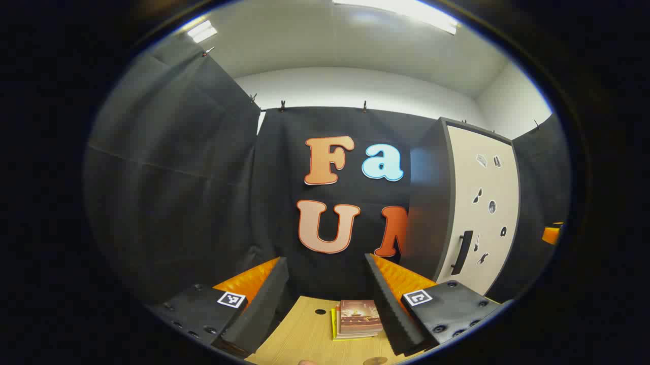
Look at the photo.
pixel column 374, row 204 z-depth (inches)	32
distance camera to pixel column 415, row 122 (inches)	37
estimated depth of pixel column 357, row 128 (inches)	39
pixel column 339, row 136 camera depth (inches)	39
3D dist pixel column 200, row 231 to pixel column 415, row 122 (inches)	56
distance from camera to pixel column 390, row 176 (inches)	34
